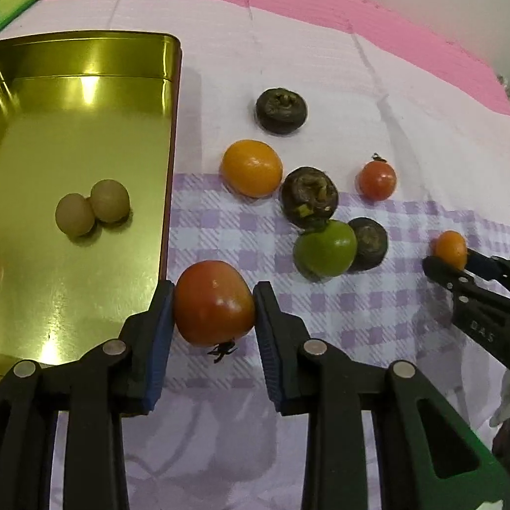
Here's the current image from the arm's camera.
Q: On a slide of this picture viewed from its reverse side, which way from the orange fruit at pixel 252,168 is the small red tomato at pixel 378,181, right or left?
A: Left.
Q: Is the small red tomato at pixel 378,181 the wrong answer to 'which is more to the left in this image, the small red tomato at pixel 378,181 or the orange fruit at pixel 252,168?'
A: Yes.
